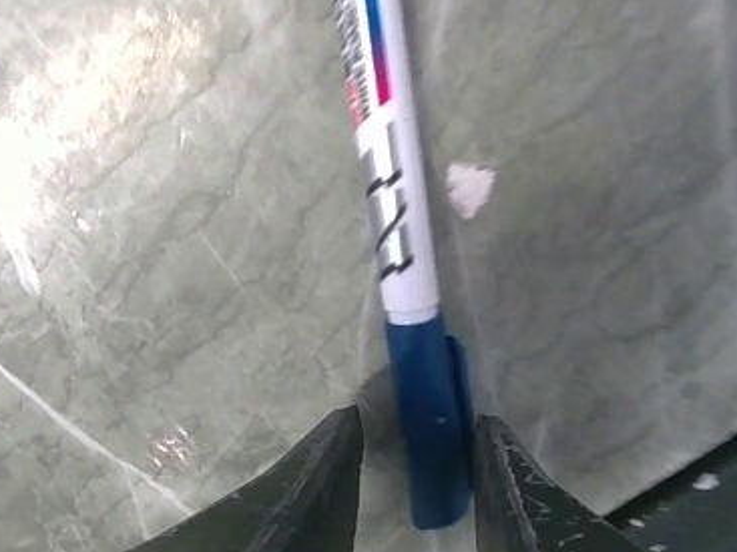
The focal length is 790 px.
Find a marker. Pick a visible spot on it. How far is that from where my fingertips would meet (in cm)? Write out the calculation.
Where the fingertips would meet: pixel (417, 429), depth: about 14.9 cm
Marker: pixel (426, 360), depth: about 14.3 cm
Forward = object depth - fingertip depth = 14.3 - 14.9 = -0.6 cm
Right of the fingertips: about 0.2 cm
Down from the fingertips: about -1.3 cm
Distance = sqrt(forward^2 + right^2 + down^2) = sqrt((-0.6)^2 + 0.2^2 + (-1.3)^2) = 1.4 cm
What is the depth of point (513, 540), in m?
0.086
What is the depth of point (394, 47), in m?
0.125
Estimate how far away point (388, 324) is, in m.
0.142
